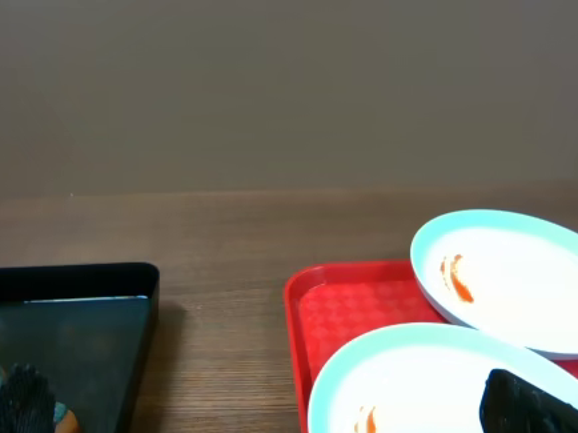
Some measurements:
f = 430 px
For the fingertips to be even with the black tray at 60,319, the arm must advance 0.233m.
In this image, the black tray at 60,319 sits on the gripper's left.
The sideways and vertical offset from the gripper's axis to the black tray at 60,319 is 0.179m left and 0.152m down.
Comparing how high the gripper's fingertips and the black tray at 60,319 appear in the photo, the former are lower.
